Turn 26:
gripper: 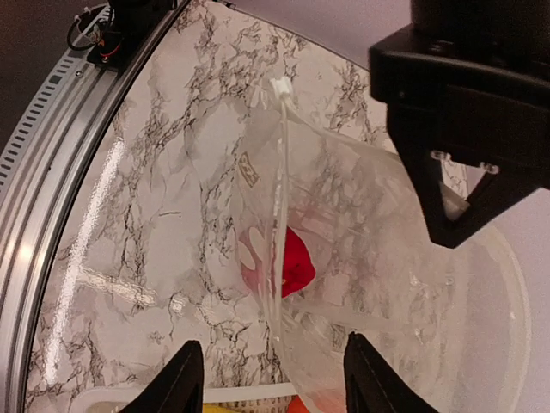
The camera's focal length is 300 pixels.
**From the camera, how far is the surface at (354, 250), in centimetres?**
43 cm

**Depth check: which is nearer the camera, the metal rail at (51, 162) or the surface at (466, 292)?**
the metal rail at (51, 162)

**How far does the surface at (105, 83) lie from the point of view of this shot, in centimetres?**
36 cm

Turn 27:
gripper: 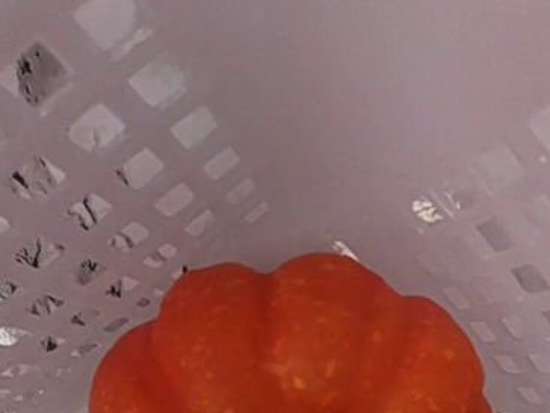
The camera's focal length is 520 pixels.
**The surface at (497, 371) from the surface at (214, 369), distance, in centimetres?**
8 cm

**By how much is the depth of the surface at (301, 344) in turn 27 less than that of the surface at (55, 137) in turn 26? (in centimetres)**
25 cm

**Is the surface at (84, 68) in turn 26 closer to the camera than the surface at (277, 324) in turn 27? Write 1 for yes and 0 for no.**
0

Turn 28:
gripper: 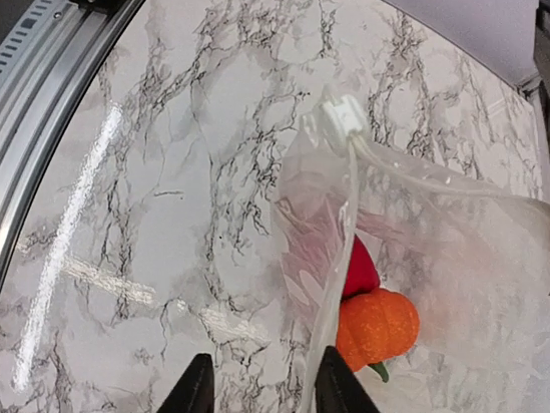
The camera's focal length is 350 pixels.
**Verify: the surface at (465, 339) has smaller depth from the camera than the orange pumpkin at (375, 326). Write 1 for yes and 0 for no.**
0

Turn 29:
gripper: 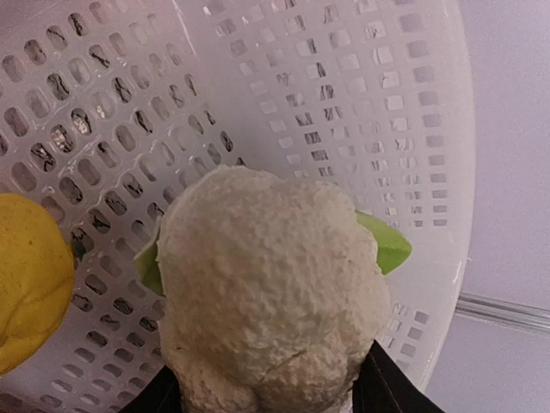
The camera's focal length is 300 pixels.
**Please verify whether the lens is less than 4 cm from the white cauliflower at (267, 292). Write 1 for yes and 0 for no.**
0

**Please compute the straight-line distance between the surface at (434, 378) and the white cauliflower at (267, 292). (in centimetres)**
52 cm

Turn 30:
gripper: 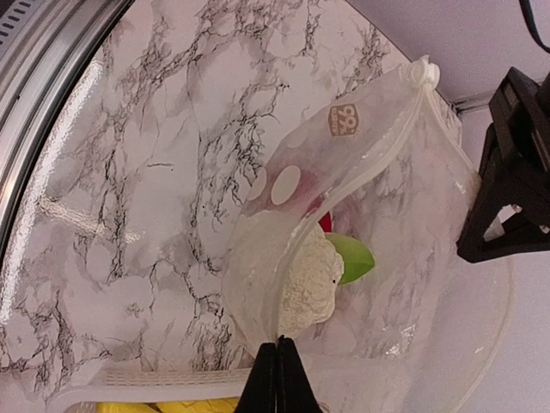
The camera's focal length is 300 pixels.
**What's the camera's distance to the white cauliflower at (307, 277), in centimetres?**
19 cm

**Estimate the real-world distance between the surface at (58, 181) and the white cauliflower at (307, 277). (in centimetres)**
24 cm

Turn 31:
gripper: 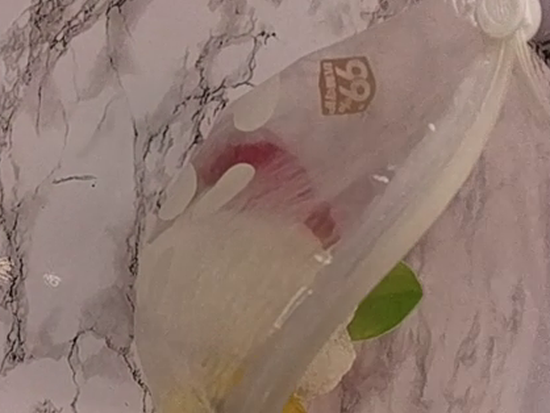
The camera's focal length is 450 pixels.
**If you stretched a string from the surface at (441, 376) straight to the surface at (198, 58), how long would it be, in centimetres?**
37 cm

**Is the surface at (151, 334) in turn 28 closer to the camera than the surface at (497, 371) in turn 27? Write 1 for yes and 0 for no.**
0

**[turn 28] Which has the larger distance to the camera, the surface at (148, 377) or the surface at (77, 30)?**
the surface at (77, 30)

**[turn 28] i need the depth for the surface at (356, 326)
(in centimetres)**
24 cm

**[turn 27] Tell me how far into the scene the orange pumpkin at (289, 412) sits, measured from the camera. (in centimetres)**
7 cm

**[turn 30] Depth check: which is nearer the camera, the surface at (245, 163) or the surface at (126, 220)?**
the surface at (126, 220)

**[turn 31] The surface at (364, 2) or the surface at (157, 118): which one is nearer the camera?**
the surface at (157, 118)

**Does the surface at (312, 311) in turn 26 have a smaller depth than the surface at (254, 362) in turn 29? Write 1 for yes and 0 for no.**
0

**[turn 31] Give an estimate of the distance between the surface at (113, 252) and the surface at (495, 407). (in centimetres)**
48 cm

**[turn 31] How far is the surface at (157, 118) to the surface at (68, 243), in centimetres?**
10 cm

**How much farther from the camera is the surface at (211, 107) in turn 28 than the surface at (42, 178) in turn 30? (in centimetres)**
11 cm

